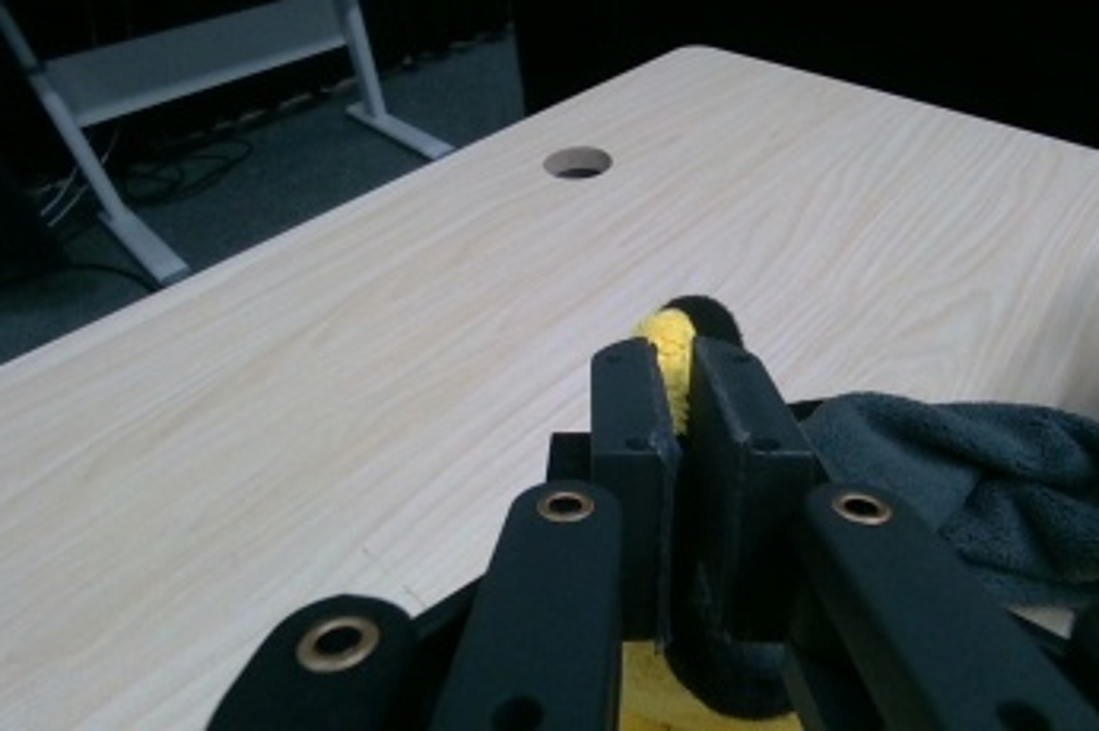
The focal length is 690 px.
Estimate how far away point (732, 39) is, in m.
1.14
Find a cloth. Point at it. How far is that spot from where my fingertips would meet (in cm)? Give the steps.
Where the fingertips would meet: at (668, 395), depth ≈ 11.4 cm
Cloth: at (1056, 506), depth ≈ 24.3 cm
Ahead = object depth - fingertip depth = 24.3 - 11.4 = 12.9 cm
Right of the fingertips ≈ 14.9 cm
Down from the fingertips ≈ 4.8 cm
Distance = √(ahead² + right² + down²) = √(12.9² + 14.9² + 4.8²) = 20.3 cm
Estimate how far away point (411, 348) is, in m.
0.36
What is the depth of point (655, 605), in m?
0.08
